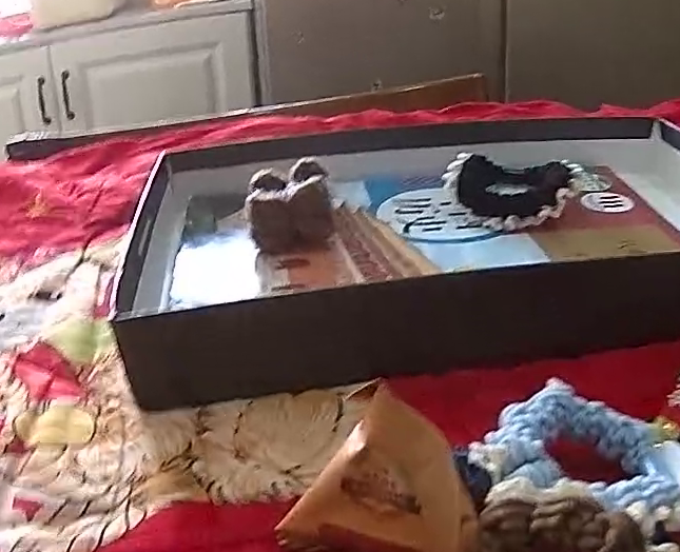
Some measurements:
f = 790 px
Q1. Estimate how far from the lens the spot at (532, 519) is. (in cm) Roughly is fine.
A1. 18 cm

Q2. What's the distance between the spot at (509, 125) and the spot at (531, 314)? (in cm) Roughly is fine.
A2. 22 cm

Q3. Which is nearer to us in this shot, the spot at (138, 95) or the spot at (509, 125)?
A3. the spot at (509, 125)

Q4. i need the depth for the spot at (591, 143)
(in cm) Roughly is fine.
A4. 48 cm

